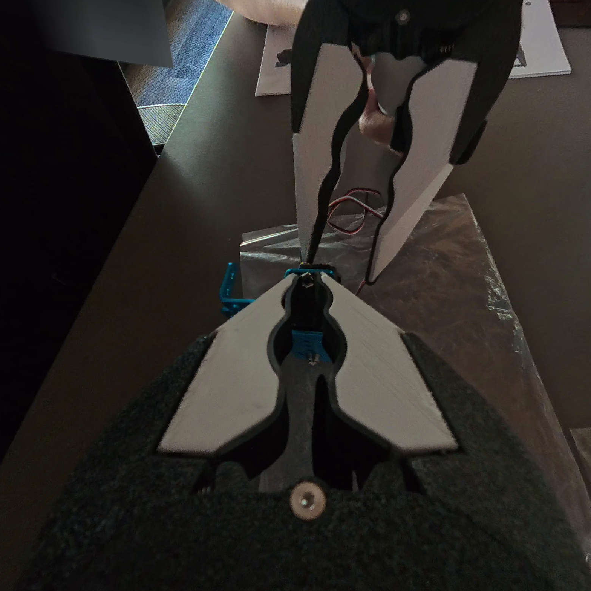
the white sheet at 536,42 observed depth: 28.3 cm.
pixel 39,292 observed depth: 20.8 cm.
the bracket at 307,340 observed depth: 15.8 cm.
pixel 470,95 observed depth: 12.9 cm.
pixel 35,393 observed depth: 21.7 cm.
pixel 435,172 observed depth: 13.5 cm.
